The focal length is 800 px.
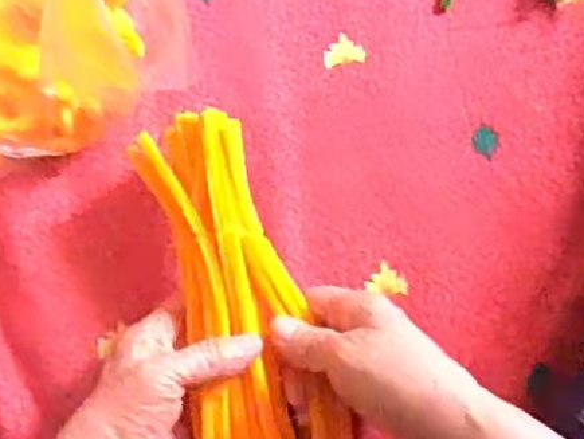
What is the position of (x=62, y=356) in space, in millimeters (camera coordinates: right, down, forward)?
(-131, 78, 471)

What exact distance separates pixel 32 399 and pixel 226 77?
224mm

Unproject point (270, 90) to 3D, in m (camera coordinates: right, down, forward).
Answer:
(-0.014, -0.083, 0.514)

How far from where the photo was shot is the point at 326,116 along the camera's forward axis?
1.687 feet

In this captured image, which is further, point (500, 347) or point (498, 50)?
point (498, 50)

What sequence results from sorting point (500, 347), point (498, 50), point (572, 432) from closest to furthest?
point (572, 432)
point (500, 347)
point (498, 50)

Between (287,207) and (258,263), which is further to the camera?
(287,207)

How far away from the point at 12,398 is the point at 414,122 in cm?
29.2

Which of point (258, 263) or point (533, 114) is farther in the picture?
point (533, 114)

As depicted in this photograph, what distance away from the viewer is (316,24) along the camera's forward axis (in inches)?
20.64

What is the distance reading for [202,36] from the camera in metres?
0.520

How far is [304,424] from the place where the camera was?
1.448 feet

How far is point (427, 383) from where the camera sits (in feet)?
1.246

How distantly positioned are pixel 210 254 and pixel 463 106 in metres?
0.193

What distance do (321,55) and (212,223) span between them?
14.7 centimetres

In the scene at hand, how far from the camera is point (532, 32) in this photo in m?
0.511

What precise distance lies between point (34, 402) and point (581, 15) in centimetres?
41.1

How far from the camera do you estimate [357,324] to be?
41.6 cm

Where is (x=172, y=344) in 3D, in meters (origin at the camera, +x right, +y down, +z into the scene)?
(-0.064, 0.067, 0.439)

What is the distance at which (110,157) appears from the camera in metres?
0.509

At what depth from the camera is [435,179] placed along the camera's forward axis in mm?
505

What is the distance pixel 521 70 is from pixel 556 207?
9.5 cm

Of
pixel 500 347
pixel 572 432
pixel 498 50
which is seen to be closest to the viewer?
pixel 572 432
